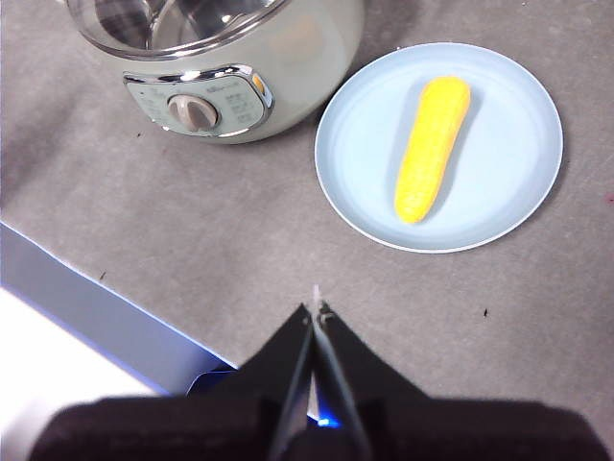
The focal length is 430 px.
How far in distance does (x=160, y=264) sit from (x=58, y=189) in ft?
0.545

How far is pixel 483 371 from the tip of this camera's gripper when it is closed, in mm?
238

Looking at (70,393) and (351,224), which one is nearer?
(351,224)

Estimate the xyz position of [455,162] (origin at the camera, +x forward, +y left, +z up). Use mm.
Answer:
(378, -123, 58)

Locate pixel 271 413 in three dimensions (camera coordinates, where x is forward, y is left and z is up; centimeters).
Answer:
(6.6, 0.7, -2.8)

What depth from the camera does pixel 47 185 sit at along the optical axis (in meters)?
0.482

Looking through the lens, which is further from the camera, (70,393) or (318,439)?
(70,393)

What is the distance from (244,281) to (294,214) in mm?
76

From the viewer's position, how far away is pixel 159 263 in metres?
0.416

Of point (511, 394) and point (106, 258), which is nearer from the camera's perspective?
point (511, 394)

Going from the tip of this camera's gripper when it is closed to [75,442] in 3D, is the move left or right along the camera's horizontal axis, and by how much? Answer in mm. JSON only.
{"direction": "left", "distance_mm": 29}

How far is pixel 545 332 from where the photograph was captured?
0.320m

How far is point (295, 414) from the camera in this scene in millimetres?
94

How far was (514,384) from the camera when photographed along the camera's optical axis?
31.3 cm

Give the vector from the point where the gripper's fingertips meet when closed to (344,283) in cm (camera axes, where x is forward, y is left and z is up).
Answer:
(23.3, -2.6, -2.1)

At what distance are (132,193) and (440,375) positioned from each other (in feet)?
1.127

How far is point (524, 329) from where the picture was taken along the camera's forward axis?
32.4cm

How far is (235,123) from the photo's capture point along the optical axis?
0.357 metres

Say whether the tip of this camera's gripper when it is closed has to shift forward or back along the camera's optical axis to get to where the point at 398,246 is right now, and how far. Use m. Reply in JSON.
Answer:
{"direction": "forward", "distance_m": 0.218}

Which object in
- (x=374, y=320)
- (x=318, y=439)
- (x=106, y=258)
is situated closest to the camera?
(x=318, y=439)

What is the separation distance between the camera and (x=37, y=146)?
507 millimetres

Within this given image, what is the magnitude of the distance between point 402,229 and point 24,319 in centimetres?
39.3

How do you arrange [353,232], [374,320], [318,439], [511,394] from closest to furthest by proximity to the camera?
[318,439] → [511,394] → [374,320] → [353,232]

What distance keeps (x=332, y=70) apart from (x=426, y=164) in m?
0.121

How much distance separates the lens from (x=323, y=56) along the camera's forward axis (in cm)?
36.4

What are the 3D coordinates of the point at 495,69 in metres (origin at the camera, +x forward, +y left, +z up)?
(0.386, -0.161, 0.142)

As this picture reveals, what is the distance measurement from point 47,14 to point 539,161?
64.6cm
